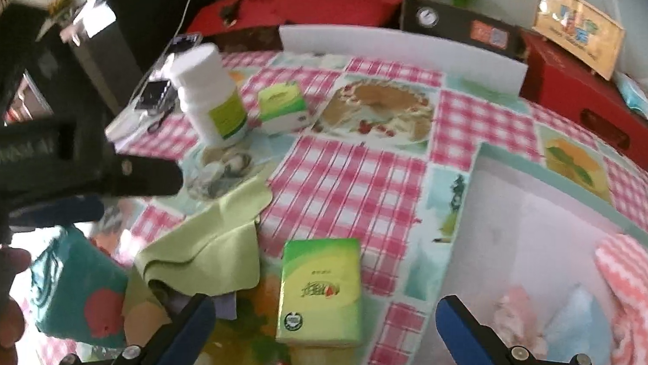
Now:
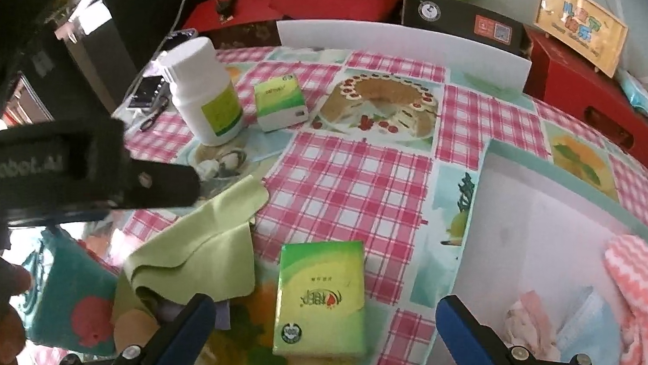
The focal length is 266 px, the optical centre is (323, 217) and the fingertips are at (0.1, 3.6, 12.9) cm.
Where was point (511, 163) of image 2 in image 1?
[503, 165]
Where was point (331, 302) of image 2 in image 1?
[330, 293]
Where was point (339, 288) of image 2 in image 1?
[337, 281]
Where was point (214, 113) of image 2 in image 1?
[221, 118]
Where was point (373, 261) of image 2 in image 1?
[369, 257]
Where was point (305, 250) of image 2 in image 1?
[306, 247]
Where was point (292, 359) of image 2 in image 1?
[293, 346]
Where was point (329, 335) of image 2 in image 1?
[328, 324]
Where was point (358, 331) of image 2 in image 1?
[355, 321]
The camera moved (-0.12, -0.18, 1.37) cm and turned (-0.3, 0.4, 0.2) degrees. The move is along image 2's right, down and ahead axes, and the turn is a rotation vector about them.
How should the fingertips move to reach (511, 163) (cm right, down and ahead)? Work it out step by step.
Same point in image 1: (503, 165)
Lens distortion: too large to triangulate
Depth by eye: about 17.1 cm
Right of the camera: about 15.1 cm
Down from the camera: about -4.4 cm
Offset = (right, down, depth) - fingertips = (15.1, -4.4, 17.1) - (0.1, 3.6, 12.9) = (15.0, -8.0, 4.2) cm
Between the fingers? no
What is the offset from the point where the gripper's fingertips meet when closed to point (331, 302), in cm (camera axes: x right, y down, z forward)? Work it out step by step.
Same point in image 1: (330, 293)
Lens distortion: small
Corrected for the turn = (330, 293) rotated by (0.3, -0.4, -0.2) degrees = (328, 291)
Shift in y = 291 - 302 = -11 px
Pixels from centre = 291 - 217 = 74 px
Depth = (focal length * move down - pixels from centre * move ahead) / shift = (266 * (-0.18) - 74 * 1.37) / (-11) = (-47.88 - 101.38) / (-11) = -149.26 / (-11) = 13.6 cm
Right of the camera = (x - centre x) * depth / focal length = (331 - 323) * 13.6 / 266 = 0.4 cm
Down from the camera = (y - centre y) * depth / focal length = (302 - 217) * 13.6 / 266 = 4.3 cm
Offset = (right, down, depth) - fingertips = (0.4, 4.3, 13.6) - (0.1, 3.6, 12.9) = (0.3, 0.7, 0.7) cm
Between the fingers? yes
